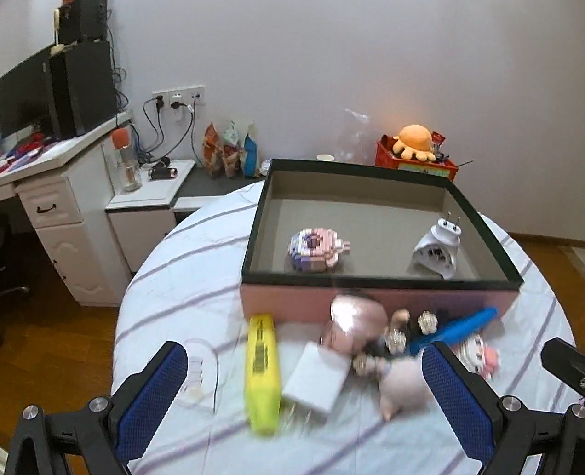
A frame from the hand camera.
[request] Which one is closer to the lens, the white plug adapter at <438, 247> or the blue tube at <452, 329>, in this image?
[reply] The blue tube.
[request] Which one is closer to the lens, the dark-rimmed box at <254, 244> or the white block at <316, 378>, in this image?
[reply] The white block.
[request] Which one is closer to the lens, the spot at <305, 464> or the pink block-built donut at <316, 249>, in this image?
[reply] The spot at <305, 464>.
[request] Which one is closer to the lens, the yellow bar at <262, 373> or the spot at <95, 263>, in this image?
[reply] The yellow bar at <262, 373>.
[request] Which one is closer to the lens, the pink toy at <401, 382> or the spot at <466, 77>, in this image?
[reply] The pink toy at <401, 382>.
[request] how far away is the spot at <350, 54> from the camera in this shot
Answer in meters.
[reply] Around 0.992m.
